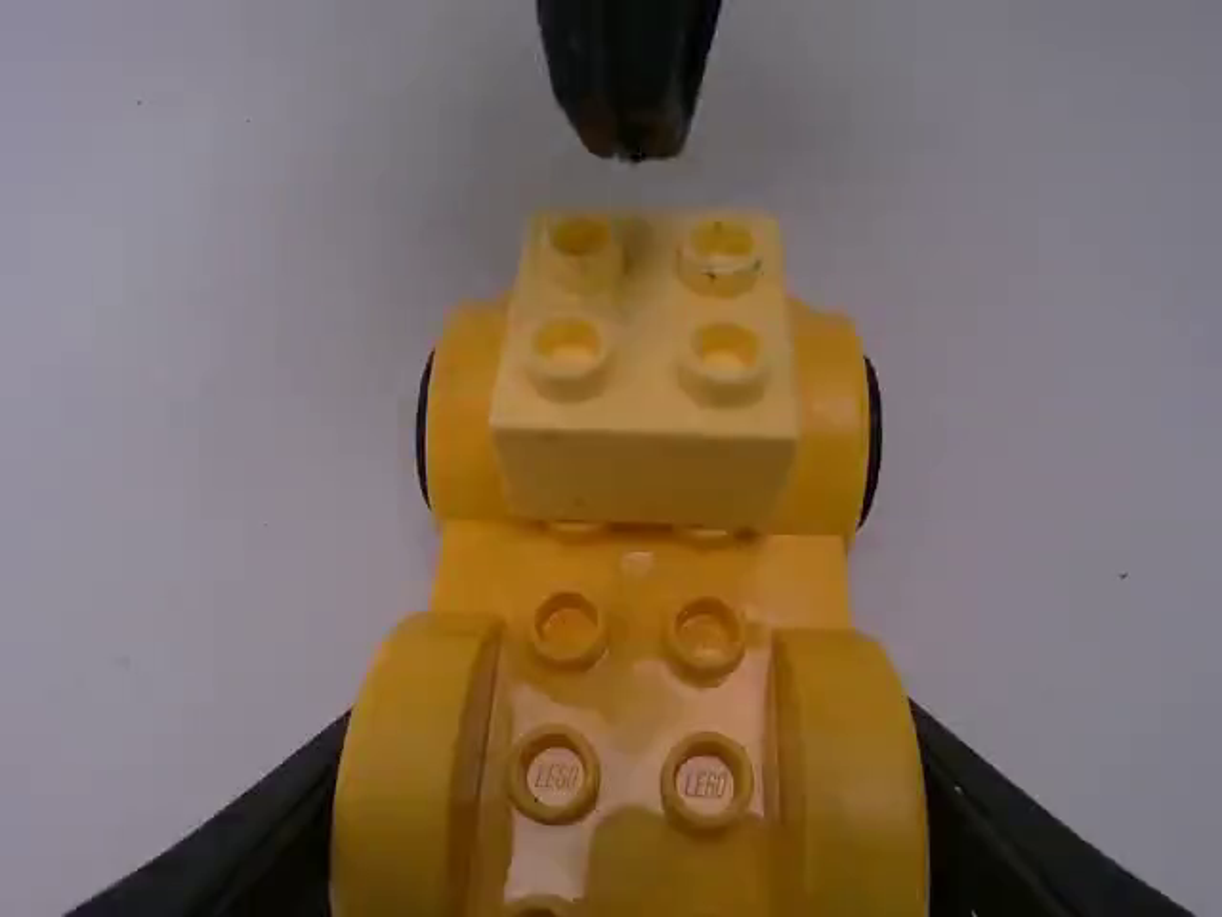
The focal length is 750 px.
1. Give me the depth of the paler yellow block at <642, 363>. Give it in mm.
84 mm
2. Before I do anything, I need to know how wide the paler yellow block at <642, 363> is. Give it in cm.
3.4 cm
